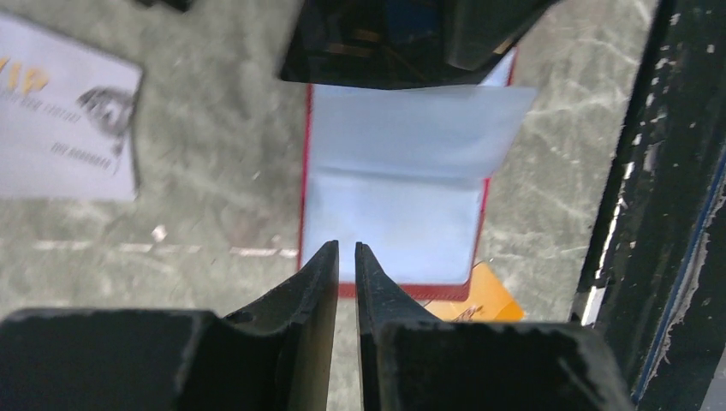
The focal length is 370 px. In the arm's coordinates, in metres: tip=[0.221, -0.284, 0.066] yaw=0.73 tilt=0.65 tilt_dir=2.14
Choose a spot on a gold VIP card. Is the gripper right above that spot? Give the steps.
Gold VIP card: at (68, 86)
Where the gripper would land: (340, 217)
Offset right in the image ≈ -0.123 m
Offset up in the image ≈ 0.065 m
Image right, in the arm's axes = (cos(yaw), sin(yaw)) = (cos(0.73), sin(0.73)) = (0.745, 0.667)
Image up, in the arm's axes = (-sin(yaw), cos(yaw)) = (-0.667, 0.745)
Move = offset right × image right + offset up × image up = -0.123 × (0.745, 0.667) + 0.065 × (-0.667, 0.745) = (-0.135, -0.034) m
Goal = tip + move = (0.221, -0.284) + (-0.135, -0.034) = (0.086, -0.318) m
Distance to move = √((-0.135)² + (-0.034)²) = 0.139 m
Lined up (within 0.02 m)? 0.139 ≥ 0.02, so no
